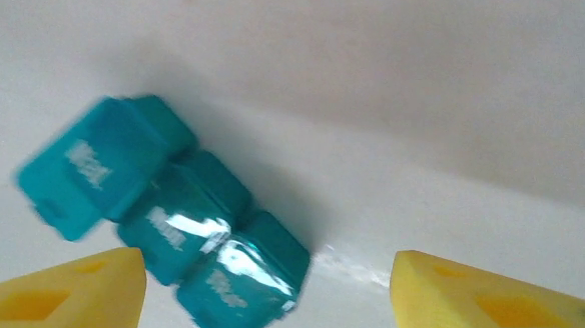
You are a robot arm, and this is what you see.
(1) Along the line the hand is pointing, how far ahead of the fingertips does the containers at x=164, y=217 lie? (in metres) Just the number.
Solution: 0.030
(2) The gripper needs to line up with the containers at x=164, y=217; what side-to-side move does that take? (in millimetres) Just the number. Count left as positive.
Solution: 33
